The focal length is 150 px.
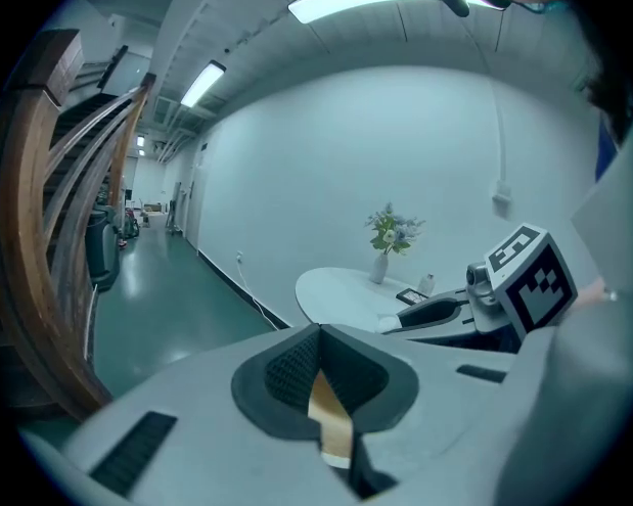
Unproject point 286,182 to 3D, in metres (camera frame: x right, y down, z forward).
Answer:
(-0.220, -0.524, 1.071)

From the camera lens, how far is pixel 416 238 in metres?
0.676

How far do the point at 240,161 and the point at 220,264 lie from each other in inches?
47.38

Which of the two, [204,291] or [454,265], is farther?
[204,291]

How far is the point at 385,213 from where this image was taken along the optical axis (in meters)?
0.513

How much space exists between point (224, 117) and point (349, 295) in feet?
9.849

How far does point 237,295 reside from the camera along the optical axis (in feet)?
4.792

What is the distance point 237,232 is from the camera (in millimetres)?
1428

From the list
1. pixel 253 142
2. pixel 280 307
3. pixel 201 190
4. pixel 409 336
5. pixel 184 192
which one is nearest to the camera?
pixel 409 336

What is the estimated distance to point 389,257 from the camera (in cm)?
74.8

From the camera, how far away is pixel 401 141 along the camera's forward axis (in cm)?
66.1

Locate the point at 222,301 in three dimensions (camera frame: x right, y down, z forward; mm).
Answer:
(-899, 465, 1312)

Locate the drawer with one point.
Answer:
(329,421)

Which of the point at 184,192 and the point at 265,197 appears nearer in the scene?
the point at 265,197

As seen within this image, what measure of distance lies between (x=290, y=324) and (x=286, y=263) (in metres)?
0.484

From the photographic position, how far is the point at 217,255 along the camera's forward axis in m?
1.708

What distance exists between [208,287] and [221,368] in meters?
1.790

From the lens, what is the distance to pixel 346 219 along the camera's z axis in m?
0.859
